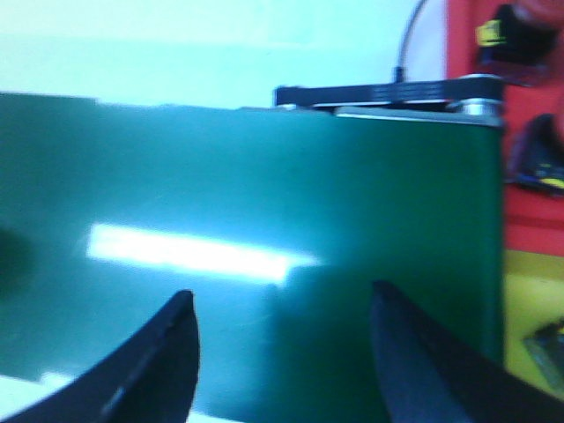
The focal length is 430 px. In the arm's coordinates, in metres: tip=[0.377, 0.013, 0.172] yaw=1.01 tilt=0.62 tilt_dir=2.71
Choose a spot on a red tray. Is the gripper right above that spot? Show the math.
Red tray: pixel (533, 215)
Spot straight below the gripper: (308, 317)
Error right in the picture ≈ 0.131 m
Error up in the picture ≈ 0.055 m
Picture right, in the arm's axes = (cos(yaw), sin(yaw)) = (cos(1.01), sin(1.01)) = (0.532, 0.847)
Picture up, in the arm's axes = (-sin(yaw), cos(yaw)) = (-0.847, 0.532)
Move = error right × picture right + error up × picture up = 0.131 × (0.532, 0.847) + 0.055 × (-0.847, 0.532) = (0.023, 0.140) m
New position = tip + move = (0.377, 0.013) + (0.023, 0.140) = (0.400, 0.153) m
Distance to move = √(0.023² + 0.140²) = 0.142 m
Lined up (within 0.02 m)? 0.142 ≥ 0.02, so no
